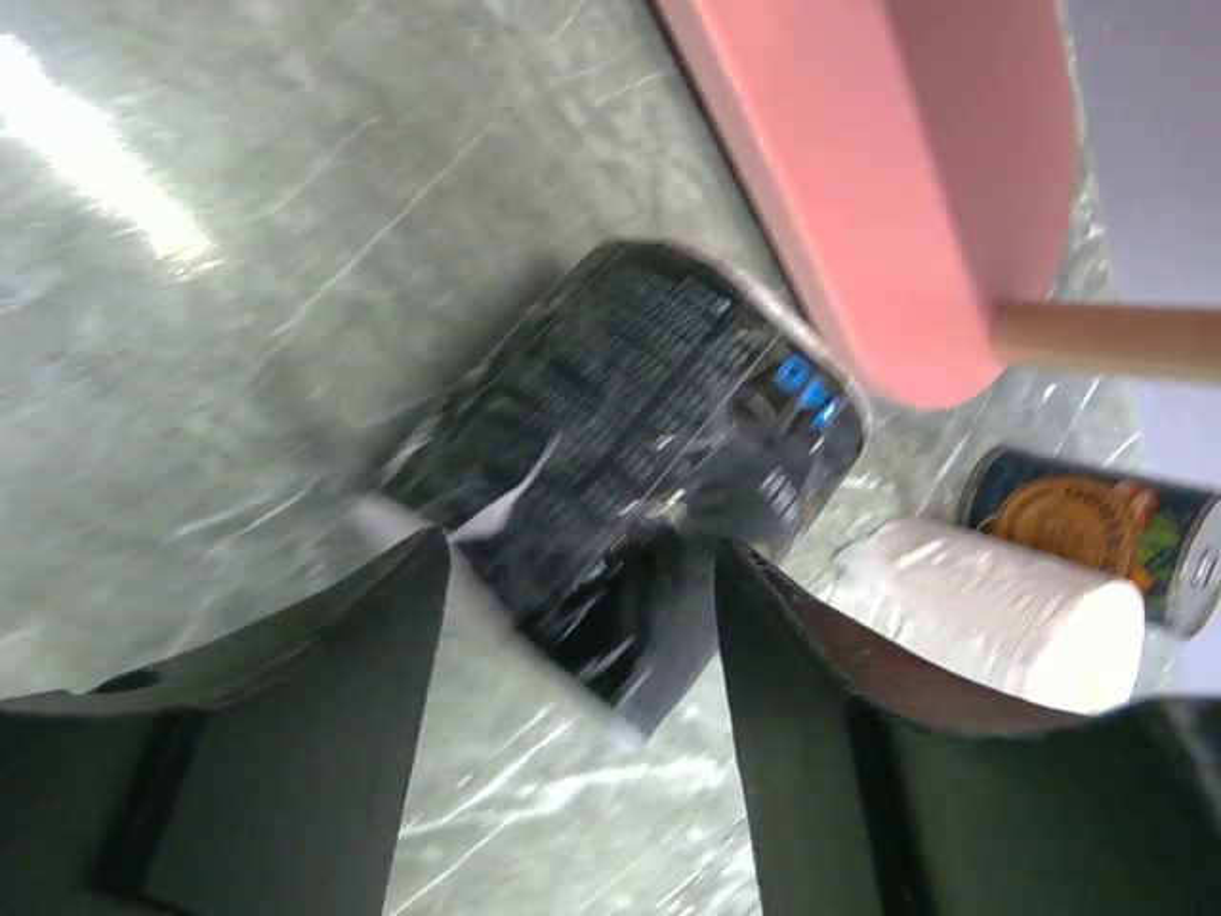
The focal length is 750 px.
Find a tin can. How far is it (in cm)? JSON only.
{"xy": [1151, 533], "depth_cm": 34.5}
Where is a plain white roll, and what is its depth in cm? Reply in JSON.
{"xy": [1033, 624], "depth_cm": 30.1}
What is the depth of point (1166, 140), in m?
0.40
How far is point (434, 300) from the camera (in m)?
0.22
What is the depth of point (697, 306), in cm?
17.3
